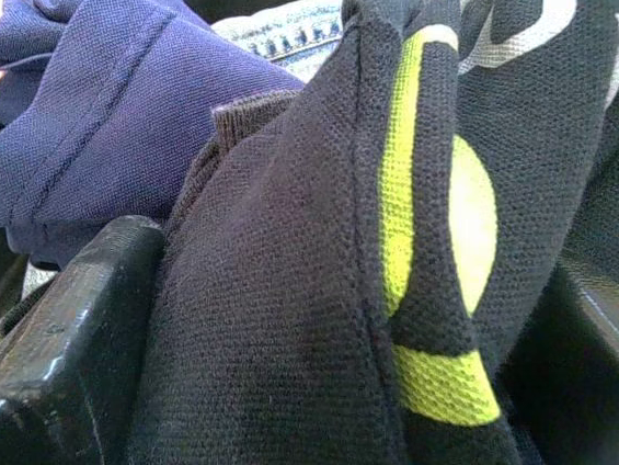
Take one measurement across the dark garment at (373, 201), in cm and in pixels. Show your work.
Physical span ≈ 7.4 cm
Endpoints: (190, 170), (565, 235)
Span in pixels = sqrt((565 - 190)^2 + (235 - 170)^2) = 381 px
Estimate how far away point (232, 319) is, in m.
0.066
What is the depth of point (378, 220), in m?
0.057
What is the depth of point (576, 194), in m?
0.064
